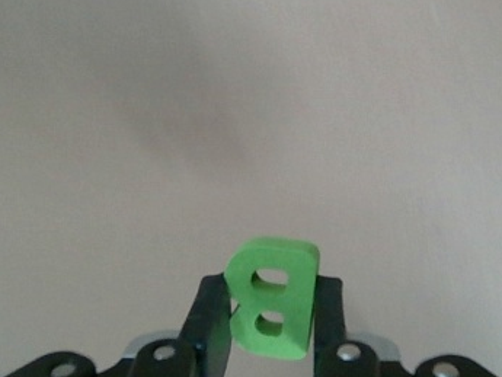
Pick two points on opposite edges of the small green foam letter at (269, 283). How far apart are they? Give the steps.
Actual size ≈ 3.3 cm
Edge pixels: (261, 353), (275, 238)
Size in the image = sqrt((275 - 261)^2 + (353 - 238)^2) = 116 px
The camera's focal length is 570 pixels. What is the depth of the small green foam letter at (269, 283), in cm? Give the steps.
Distance from the camera = focal length * actual size / size in the image = 570 * 3.3 / 116 = 16.2 cm
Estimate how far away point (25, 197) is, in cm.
25.4
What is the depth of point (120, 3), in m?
0.24
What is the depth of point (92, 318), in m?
0.26
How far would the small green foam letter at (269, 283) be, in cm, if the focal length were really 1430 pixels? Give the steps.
Distance from the camera = focal length * actual size / size in the image = 1430 * 3.3 / 116 = 40.7 cm
